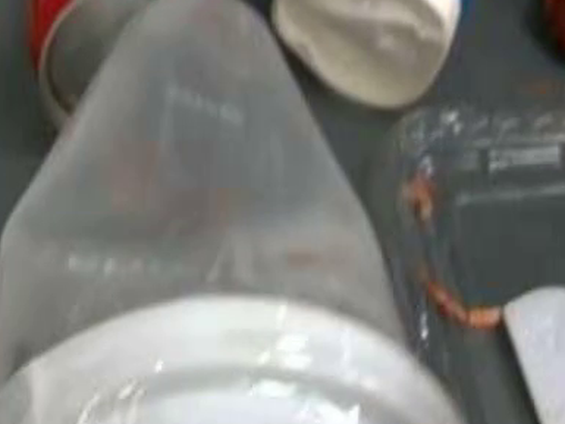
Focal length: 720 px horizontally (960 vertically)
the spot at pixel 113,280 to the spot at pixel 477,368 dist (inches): 5.0
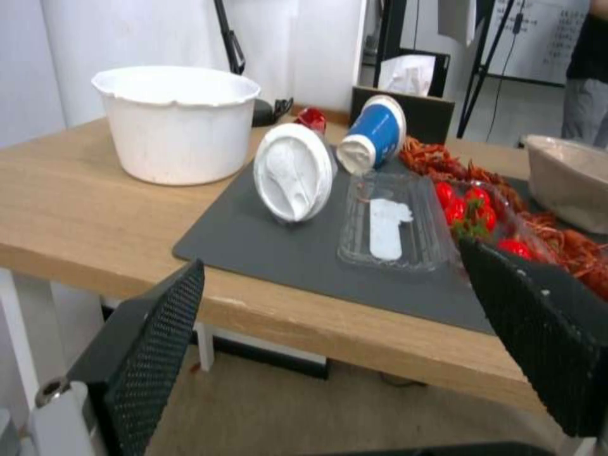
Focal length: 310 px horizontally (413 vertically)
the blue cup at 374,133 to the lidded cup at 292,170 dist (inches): 8.4
